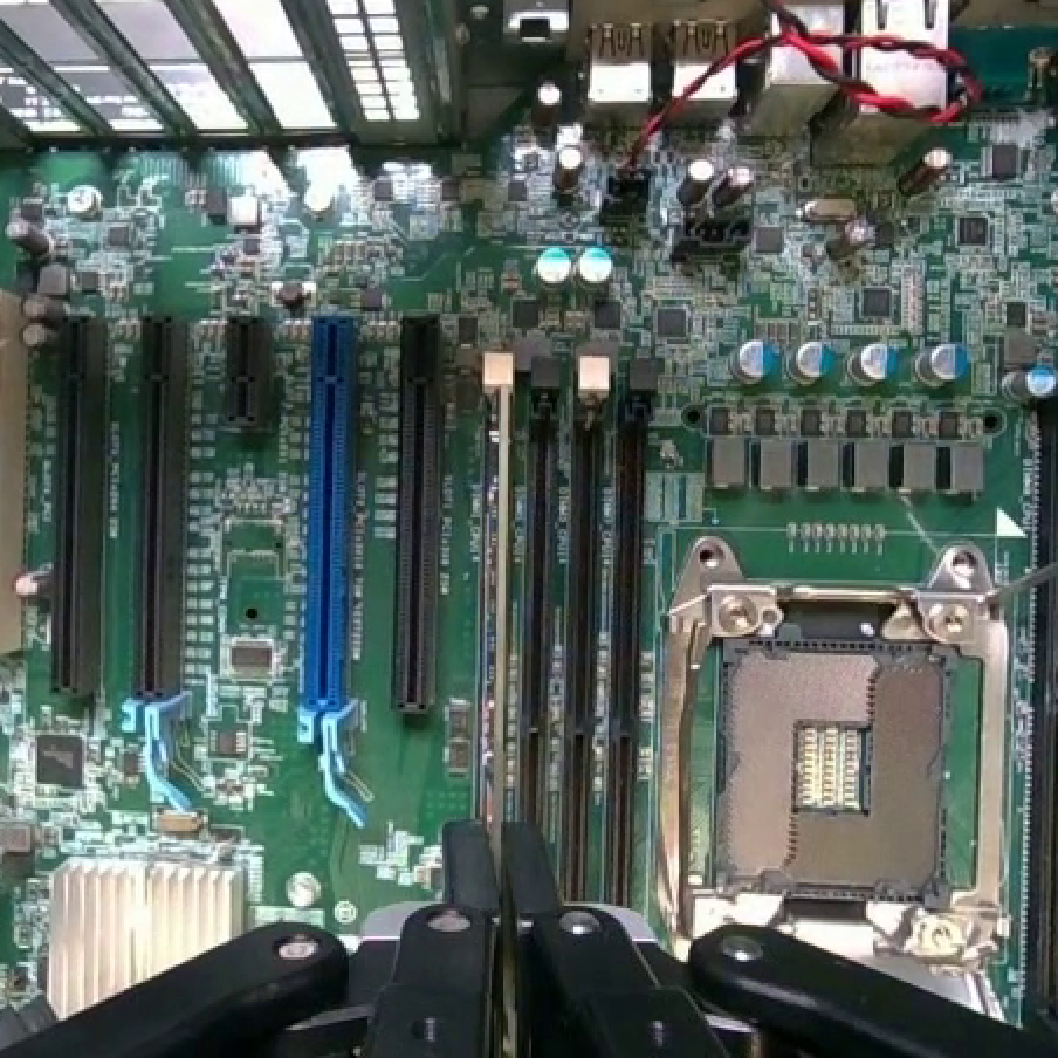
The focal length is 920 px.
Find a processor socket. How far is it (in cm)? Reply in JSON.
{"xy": [834, 754], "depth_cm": 20.9}
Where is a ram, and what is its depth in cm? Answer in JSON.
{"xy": [495, 569], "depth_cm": 21.2}
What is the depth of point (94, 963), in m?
0.217
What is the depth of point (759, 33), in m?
0.194
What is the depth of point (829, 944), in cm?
20.5
